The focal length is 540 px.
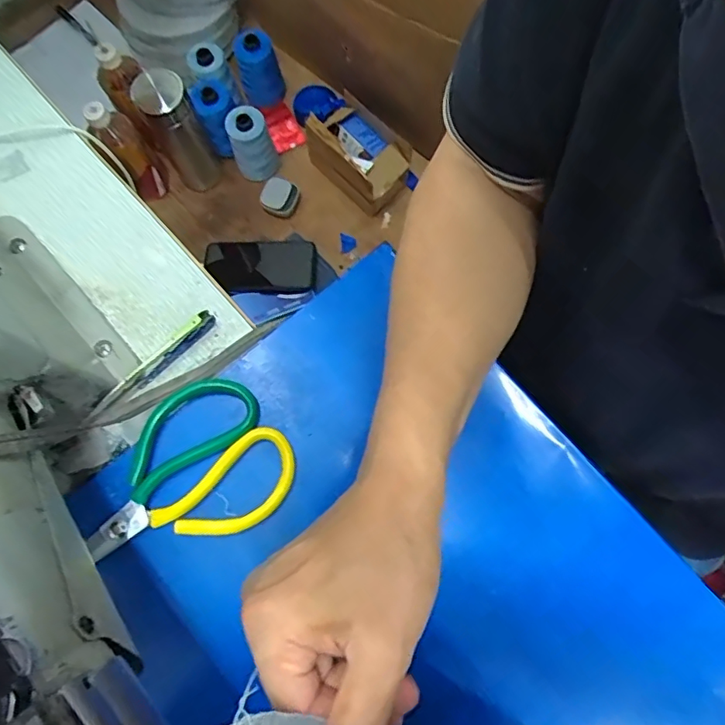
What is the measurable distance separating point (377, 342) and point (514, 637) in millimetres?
231

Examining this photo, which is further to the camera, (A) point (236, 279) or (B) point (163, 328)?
(A) point (236, 279)

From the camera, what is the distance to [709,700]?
0.376 metres

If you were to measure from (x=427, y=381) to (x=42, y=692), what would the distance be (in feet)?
0.694

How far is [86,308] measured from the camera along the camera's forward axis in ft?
1.392

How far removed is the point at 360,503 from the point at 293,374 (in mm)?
171

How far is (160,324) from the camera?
0.433 metres

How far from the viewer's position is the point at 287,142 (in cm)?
89.3

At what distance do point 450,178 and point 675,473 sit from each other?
233 mm

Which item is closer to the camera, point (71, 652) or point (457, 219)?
point (71, 652)

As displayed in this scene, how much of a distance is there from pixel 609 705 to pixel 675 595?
9.1 centimetres

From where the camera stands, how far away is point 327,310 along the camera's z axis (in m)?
0.406

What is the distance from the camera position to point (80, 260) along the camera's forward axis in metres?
0.446

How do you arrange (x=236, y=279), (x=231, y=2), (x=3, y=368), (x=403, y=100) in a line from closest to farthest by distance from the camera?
1. (x=3, y=368)
2. (x=403, y=100)
3. (x=231, y=2)
4. (x=236, y=279)

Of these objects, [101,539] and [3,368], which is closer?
[3,368]

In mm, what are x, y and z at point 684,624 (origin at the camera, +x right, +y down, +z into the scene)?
(232, 189, 391)

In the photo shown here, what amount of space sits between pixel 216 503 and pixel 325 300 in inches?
6.48

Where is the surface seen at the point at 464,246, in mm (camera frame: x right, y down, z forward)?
(60, -68, 319)

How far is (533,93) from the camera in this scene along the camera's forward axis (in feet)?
0.869

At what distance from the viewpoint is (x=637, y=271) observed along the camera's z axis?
0.265m

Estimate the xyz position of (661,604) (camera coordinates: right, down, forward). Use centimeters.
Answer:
(21.8, 17.6, 39.5)

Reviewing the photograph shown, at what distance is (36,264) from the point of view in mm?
434

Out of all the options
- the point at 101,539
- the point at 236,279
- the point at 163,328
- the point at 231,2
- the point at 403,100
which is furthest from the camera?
the point at 236,279
